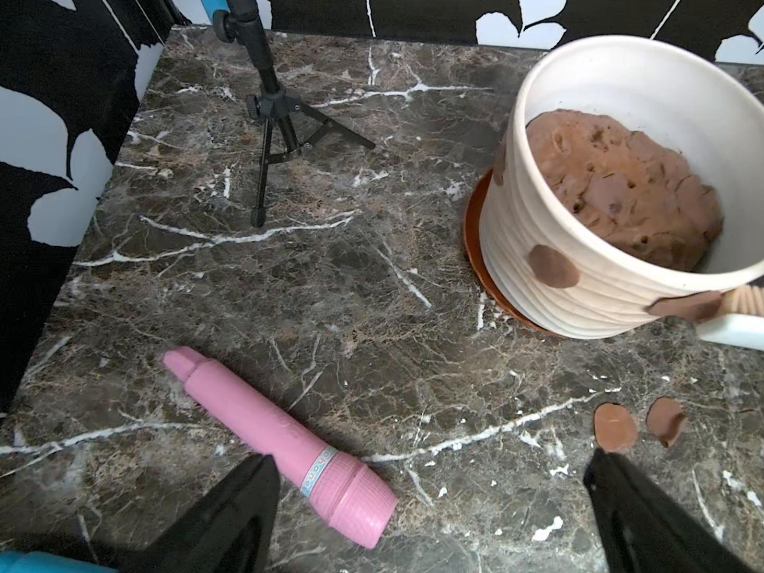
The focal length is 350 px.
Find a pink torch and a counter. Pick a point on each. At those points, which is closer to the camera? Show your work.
Pink torch: pixel (265, 426), depth ~ 28.5 cm
Counter: pixel (374, 290), depth ~ 37.0 cm
Comparison: 28.5 < 37.0
Answer: pink torch
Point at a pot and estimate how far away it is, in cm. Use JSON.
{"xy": [591, 313], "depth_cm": 26.3}
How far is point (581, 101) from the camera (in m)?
0.323
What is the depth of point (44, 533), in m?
0.275
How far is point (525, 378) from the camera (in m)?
0.345
